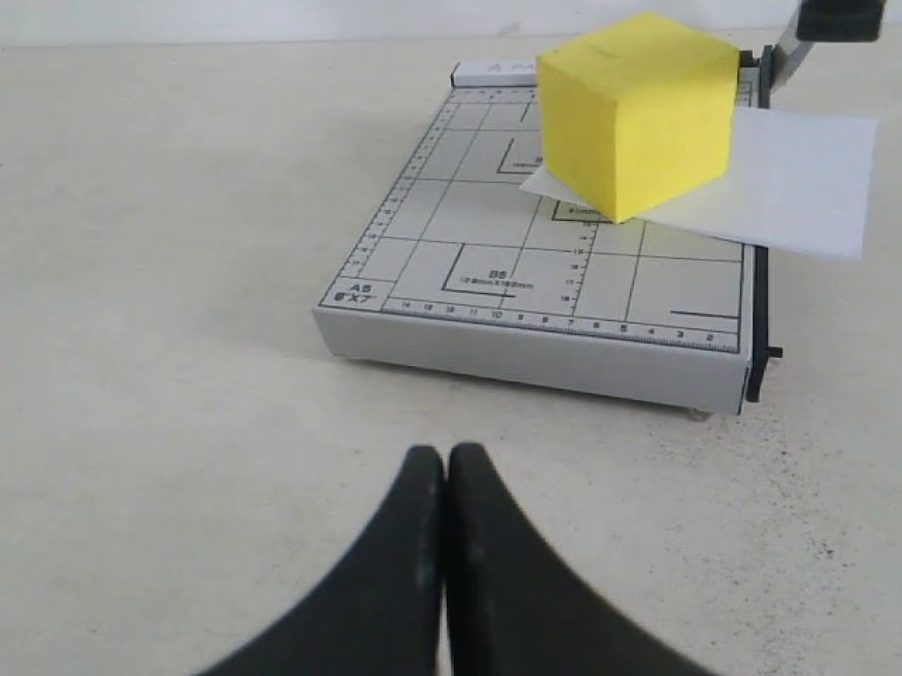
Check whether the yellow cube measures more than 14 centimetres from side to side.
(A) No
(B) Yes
(A)
